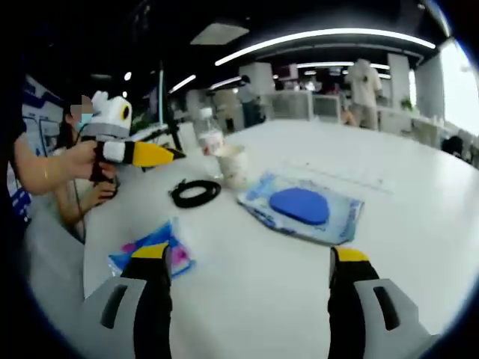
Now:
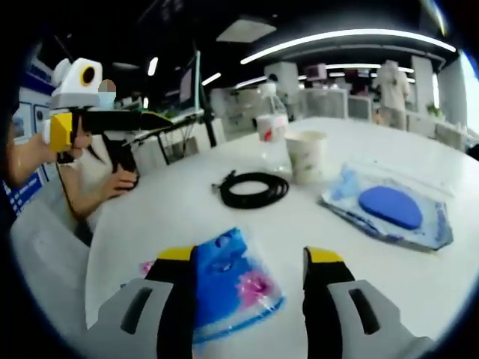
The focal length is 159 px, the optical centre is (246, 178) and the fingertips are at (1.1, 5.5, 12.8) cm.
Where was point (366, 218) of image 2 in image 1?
[268, 214]
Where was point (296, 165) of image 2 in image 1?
[223, 174]
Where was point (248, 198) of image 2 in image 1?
[190, 200]
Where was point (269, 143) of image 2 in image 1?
[207, 157]
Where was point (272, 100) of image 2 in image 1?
[209, 122]
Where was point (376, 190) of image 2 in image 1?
[288, 191]
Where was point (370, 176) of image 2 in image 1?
[289, 178]
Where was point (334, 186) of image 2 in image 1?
[251, 189]
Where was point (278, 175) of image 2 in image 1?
[215, 181]
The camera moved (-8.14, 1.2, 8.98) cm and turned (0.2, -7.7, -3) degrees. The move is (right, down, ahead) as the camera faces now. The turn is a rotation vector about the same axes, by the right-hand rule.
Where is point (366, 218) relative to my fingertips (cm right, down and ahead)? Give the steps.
Same point in image 1: (268, 214)
Lens distortion: too large to triangulate
Depth ≈ 15.0 cm
Right of the camera ≈ 14.6 cm
Down from the camera ≈ 4.8 cm
From the fingertips = (right, down, depth) − fingertips = (14.6, 4.8, 15.0) − (1.1, 5.5, 12.8) = (13.5, -0.7, 2.2) cm
Between the fingers? no
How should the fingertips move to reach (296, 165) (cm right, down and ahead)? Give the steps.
Same point in image 1: (223, 174)
Lens distortion: small
Corrected for the turn = (223, 174) rotated by (-0.2, 7.7, 3) degrees = (245, 174)
Disparity in x = 245 − 296 = -51 px
Pixels from centre = 245 − 246 = -1 px
Depth = (focal length × move right − pixels from centre × move ahead) ÷ disparity = (159 × (-8.14) − (-1) × 8.98) ÷ (-51) = (-1294.26 − (-8.98)) ÷ (-51) = -1285.28 ÷ (-51) = 25.2 cm
Right of the camera = (x − centre x) × depth ÷ focal length = (296 − 246) × 25.2 ÷ 159 = 7.9 cm
Down from the camera = (y − centre y) × depth ÷ focal length = (165 − 178) × 25.2 ÷ 159 = -2.1 cm
From the fingertips = (right, down, depth) − fingertips = (7.9, -2.1, 25.2) − (1.1, 5.5, 12.8) = (6.8, -7.6, 12.4) cm
Between the fingers? no
